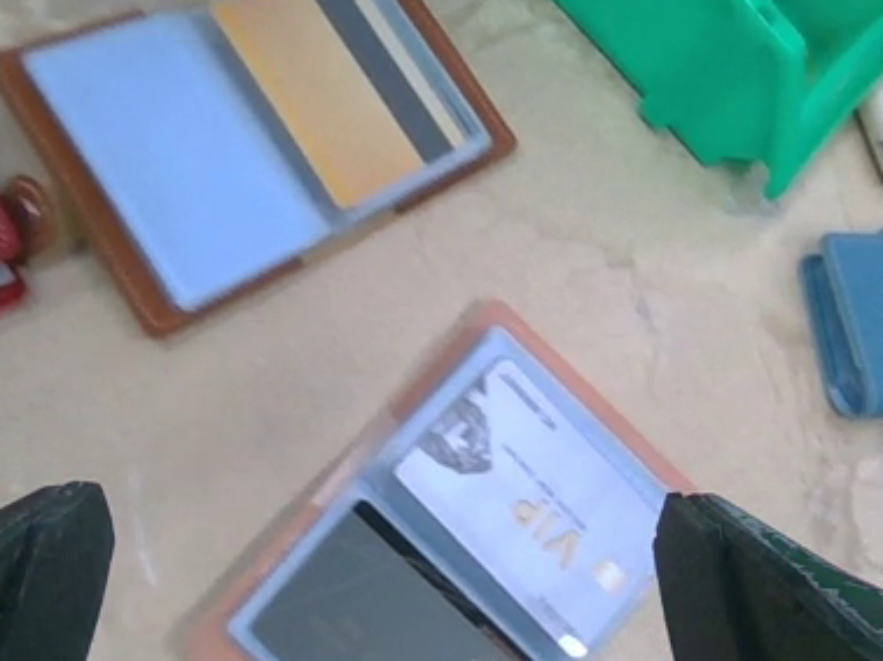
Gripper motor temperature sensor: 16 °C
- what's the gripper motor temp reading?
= 16 °C
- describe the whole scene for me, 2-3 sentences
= Open brown-edged card wallets with pale blue insides lie on a beige, marbled surface, holding cards including a pale one marked VIP. A green plastic container is at the top right, with a blue folded item below it at the right edge. Something red and brown is partly in view on the left, and dark gripper fingers show at the bottom.
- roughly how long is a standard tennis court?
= About 24 metres
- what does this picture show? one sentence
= A wrist camera view of open card wallets on a beige surface, with a green plastic container and a blue folded item off to the right.
- Work out how long the object seen at (162, 155) is. Report lengths in inches. Digits only.
= 3.7
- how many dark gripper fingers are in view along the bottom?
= Two
